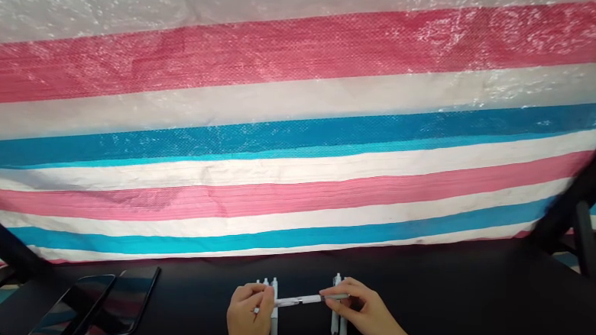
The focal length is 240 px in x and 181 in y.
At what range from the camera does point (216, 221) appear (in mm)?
396

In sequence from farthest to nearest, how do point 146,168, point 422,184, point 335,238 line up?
point 335,238 > point 422,184 > point 146,168

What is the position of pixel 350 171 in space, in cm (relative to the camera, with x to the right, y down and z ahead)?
(7.9, 0.7, 36.4)

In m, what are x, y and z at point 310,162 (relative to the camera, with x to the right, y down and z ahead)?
(0.018, -0.010, 0.347)

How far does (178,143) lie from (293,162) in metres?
0.16

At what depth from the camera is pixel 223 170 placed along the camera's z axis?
1.190ft

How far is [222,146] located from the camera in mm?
318

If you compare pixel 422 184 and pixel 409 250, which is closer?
pixel 422 184

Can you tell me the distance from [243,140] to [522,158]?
44.2cm

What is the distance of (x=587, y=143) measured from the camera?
428mm

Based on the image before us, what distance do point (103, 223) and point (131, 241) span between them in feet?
0.26

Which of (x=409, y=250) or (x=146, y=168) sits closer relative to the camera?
(x=146, y=168)

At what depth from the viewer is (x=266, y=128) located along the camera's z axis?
31.2cm

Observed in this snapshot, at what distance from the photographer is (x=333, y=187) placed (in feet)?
1.24

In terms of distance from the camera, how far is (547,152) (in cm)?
41.1

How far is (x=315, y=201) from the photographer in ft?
1.27

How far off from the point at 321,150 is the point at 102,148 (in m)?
0.30

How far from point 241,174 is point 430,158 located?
0.28 metres

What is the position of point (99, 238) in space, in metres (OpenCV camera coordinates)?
(-0.395, 0.187, 0.452)

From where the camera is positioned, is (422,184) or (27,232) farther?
(27,232)

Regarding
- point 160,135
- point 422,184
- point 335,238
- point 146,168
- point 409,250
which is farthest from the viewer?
point 409,250

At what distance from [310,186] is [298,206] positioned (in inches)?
1.97

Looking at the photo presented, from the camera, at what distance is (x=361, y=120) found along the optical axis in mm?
317
